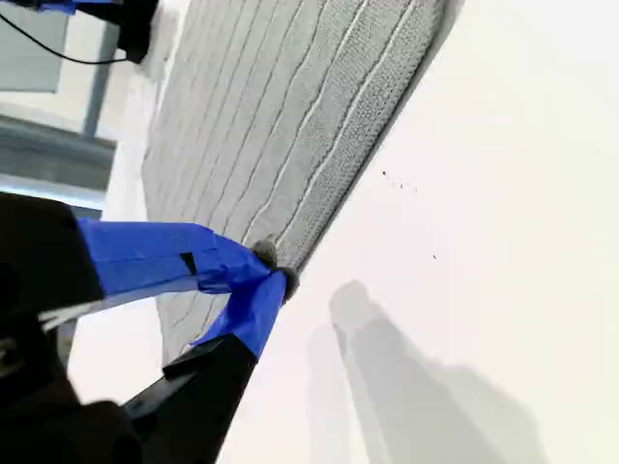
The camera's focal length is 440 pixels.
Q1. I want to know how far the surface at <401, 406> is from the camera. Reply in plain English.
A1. About 0.119 metres.

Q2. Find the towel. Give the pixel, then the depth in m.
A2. <290, 117>, 0.192 metres

